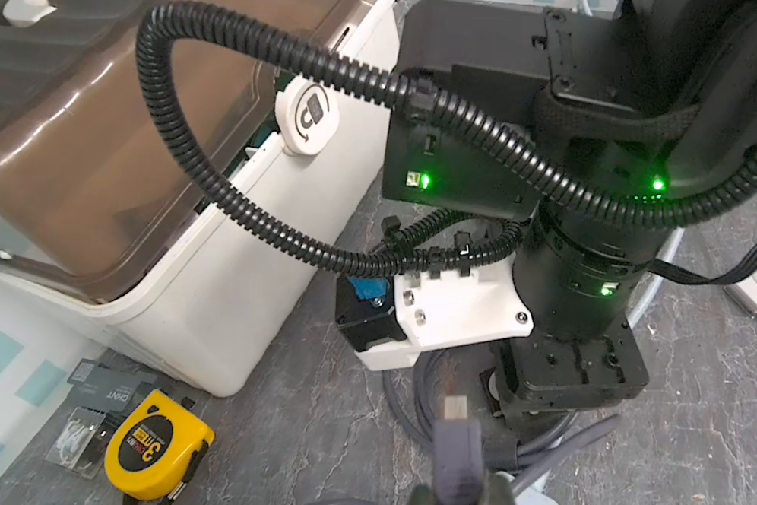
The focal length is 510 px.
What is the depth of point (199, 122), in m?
0.29
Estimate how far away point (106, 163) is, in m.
0.25
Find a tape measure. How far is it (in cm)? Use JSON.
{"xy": [161, 443], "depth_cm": 33.1}
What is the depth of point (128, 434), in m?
0.34
